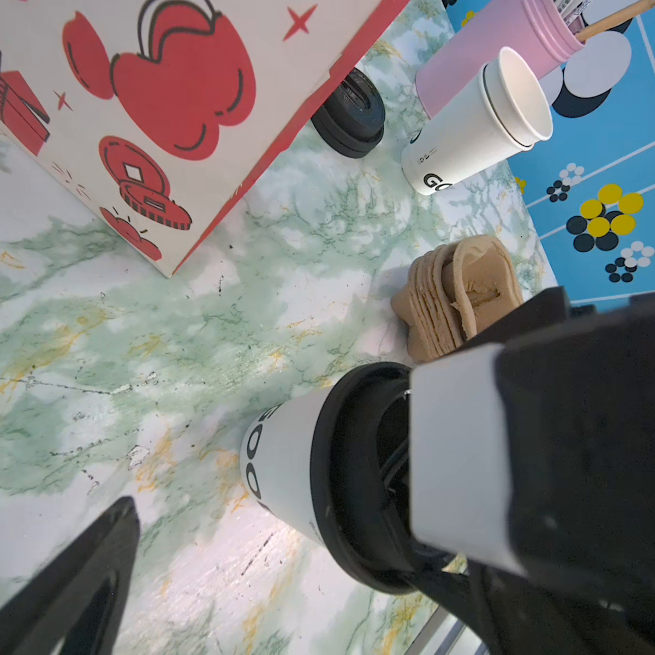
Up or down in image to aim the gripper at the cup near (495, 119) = Up.
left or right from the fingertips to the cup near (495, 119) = Right.
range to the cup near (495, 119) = 32.8 cm.
